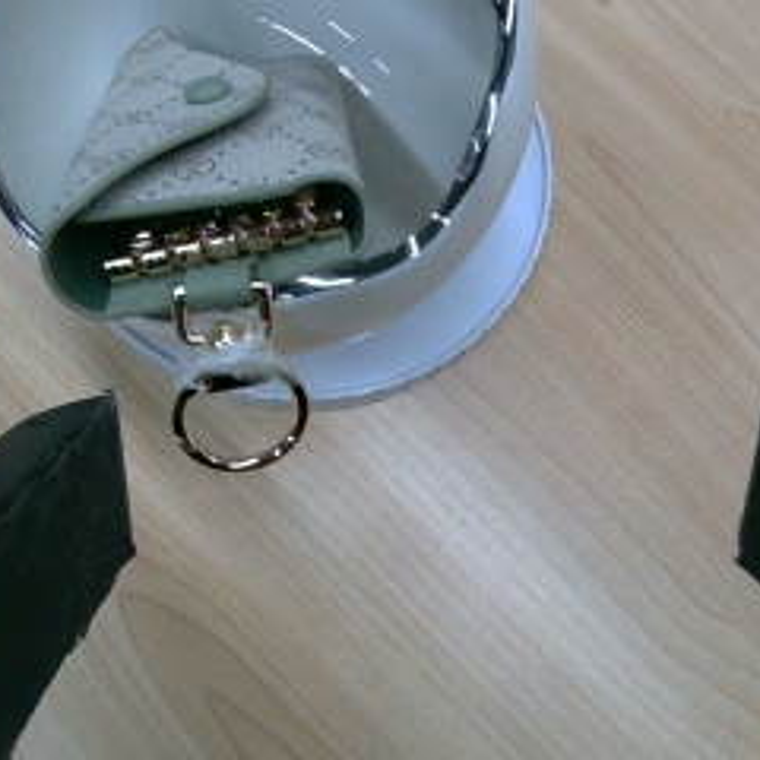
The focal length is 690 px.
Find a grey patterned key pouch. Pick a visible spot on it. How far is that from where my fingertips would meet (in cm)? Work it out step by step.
Where the fingertips would meet: at (430, 419), depth ≈ 11.2 cm
Grey patterned key pouch: at (210, 194), depth ≈ 13.0 cm
Ahead = object depth - fingertip depth = 13.0 - 11.2 = 1.8 cm
Right of the fingertips ≈ -4.0 cm
Down from the fingertips ≈ -4.1 cm
Total distance = sqrt(ahead^2 + right^2 + down^2) = sqrt(1.8^2 + (-4.0)^2 + (-4.1)^2) = 6.0 cm
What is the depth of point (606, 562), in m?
0.220
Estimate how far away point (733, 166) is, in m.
0.261
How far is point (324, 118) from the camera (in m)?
0.154
